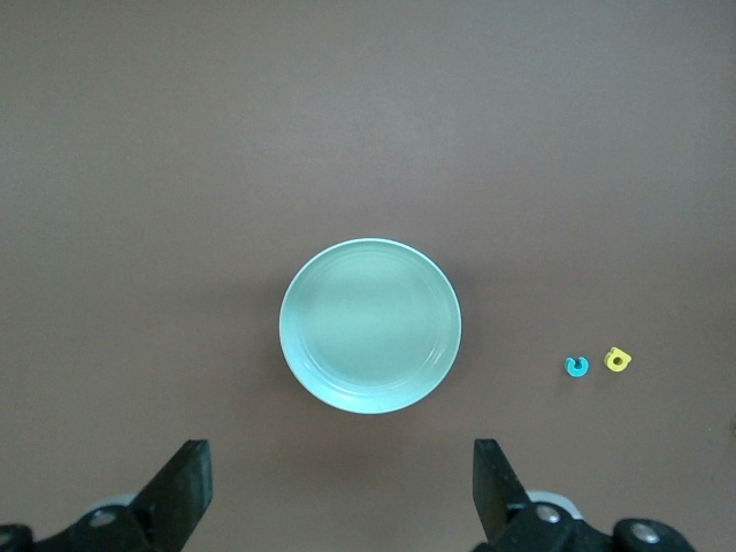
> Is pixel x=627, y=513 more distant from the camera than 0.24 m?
Yes
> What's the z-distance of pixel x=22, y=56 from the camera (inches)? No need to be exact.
18 in
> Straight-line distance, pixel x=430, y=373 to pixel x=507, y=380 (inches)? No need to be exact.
4 in
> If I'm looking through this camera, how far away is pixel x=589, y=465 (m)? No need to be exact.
0.55 m
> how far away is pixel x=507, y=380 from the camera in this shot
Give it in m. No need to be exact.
0.53 m
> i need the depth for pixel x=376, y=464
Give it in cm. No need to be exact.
54 cm
